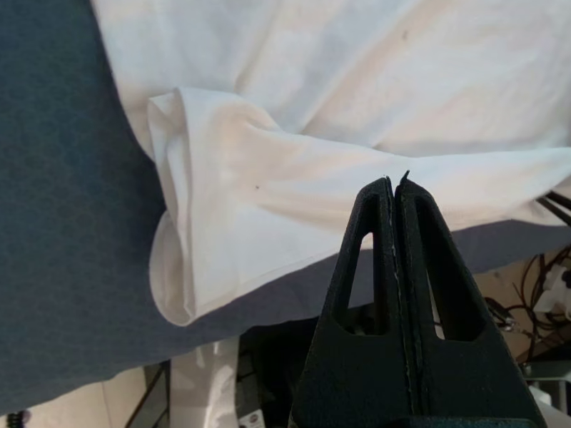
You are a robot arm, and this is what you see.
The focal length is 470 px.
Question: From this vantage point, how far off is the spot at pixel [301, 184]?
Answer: Looks like 9.5 inches.

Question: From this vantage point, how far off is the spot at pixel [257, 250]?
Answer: Looks like 9.3 inches.

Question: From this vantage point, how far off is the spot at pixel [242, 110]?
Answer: Looks like 8.6 inches.

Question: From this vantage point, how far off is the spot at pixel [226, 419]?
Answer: Looks like 25.5 inches.

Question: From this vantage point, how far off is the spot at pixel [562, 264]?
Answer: Looks like 37.4 inches.

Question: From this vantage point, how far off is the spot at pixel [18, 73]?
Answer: Looks like 7.7 inches.

